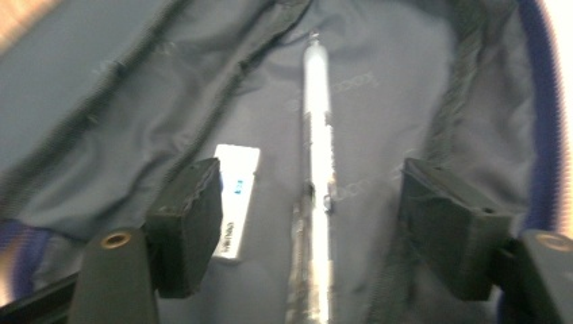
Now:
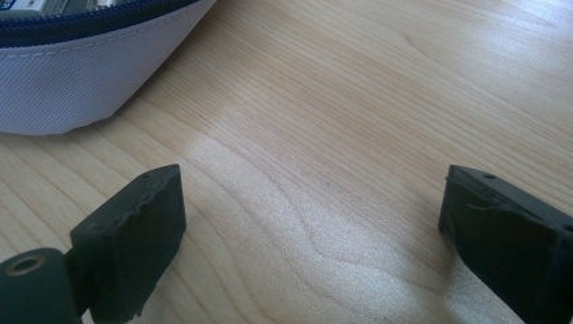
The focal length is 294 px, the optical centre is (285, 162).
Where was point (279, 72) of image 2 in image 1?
out of view
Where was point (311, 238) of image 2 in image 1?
out of view
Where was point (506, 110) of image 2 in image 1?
out of view
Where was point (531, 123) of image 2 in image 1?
out of view
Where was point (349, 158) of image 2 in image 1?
out of view
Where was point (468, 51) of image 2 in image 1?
out of view
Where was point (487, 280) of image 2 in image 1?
on the gripper
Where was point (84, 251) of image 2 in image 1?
on the gripper
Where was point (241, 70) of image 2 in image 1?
out of view
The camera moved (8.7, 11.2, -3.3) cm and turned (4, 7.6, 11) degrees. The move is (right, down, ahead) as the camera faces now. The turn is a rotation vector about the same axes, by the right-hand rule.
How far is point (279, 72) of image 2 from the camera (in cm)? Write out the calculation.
Same point in image 1: out of view, so can't triangulate
Depth ~ 13.3 cm
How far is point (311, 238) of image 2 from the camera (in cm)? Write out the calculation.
Same point in image 1: out of view, so can't triangulate
Depth ~ 9.8 cm
